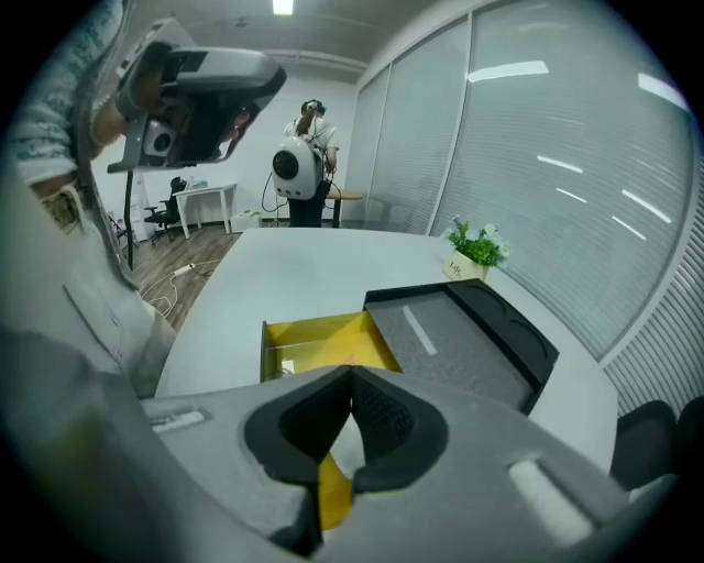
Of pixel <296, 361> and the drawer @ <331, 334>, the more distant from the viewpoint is the drawer @ <331, 334>.
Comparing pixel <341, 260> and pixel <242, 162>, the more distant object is pixel <242, 162>.
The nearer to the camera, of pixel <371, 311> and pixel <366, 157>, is pixel <371, 311>.
